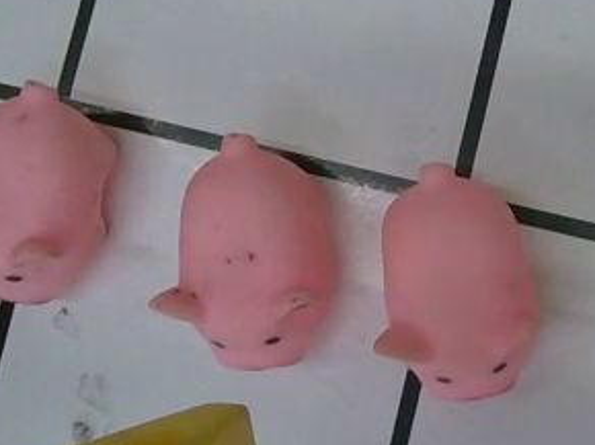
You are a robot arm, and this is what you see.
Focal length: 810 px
**Question:** How far into the scene is the pig near x=452, y=281, counting from the camera?
(A) 26.3 centimeters
(B) 15.7 centimeters
(C) 9.4 centimeters
**Answer:** (B)

**Question:** distance the point at x=29, y=128 and the pig near x=452, y=281
(A) 19.2 centimeters
(B) 77.9 centimeters
(C) 9.5 centimeters
(D) 38.7 centimeters
**Answer:** (C)

**Question:** What depth would a depth sensor at the camera report for the point at x=29, y=128?
(A) 5.0 centimeters
(B) 9.6 centimeters
(C) 34.8 centimeters
(D) 18.3 centimeters
**Answer:** (D)

**Question:** What distance is the point at x=83, y=167 from the camera at?
(A) 39.4 centimeters
(B) 18.7 centimeters
**Answer:** (B)

**Question:** Who's farther from the camera here, the point at x=187, y=132 or the point at x=245, y=160?
(A) the point at x=245, y=160
(B) the point at x=187, y=132
**Answer:** (B)

**Question:** Which one is farther, camera-wise: the point at x=130, y=165 or the point at x=540, y=372?
(A) the point at x=130, y=165
(B) the point at x=540, y=372
**Answer:** (A)

**Question:** Depth estimate for the point at x=310, y=366, please.
(A) 19.1 centimeters
(B) 9.2 centimeters
(C) 39.4 centimeters
**Answer:** (A)

